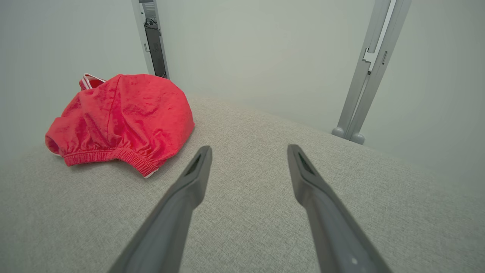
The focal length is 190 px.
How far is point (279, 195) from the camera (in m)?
0.235
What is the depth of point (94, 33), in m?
0.645
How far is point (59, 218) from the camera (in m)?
0.218
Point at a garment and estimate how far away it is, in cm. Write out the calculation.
Position in the image: (125, 121)
Edges: (62, 113), (190, 132)
Apparent span = sqrt((190 - 62)^2 + (132 - 113)^2) = 129 px
Actual span: about 21.4 cm
Distance from the camera = focal length * actual span / apparent span = 190 * 21.4 / 129 = 31.5 cm
